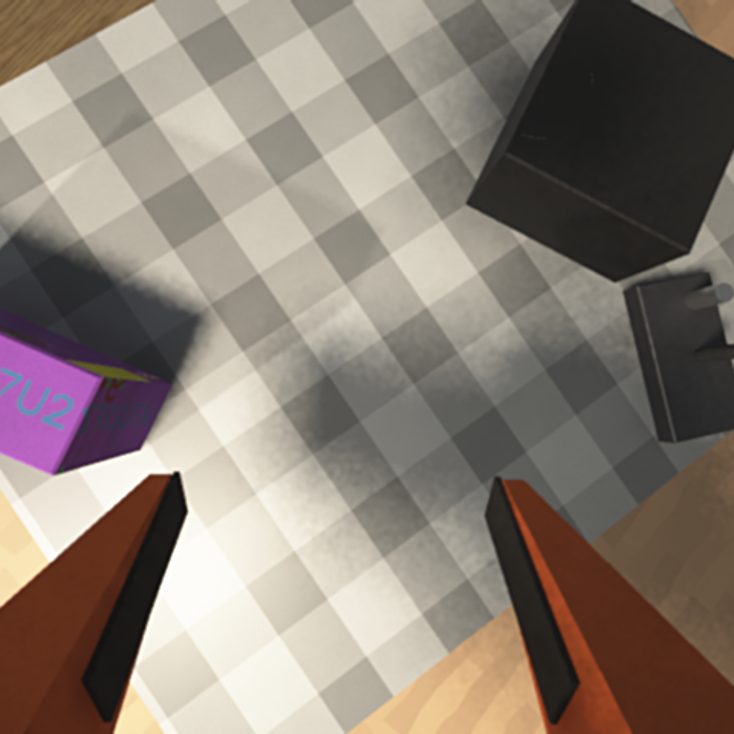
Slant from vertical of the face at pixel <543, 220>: 0°
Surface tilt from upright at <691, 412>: 90°
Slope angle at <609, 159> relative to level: 0°
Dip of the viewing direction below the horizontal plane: 82°
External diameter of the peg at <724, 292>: 0.7 cm
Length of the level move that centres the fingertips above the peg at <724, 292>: 15.8 cm
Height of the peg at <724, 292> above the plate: 1.4 cm
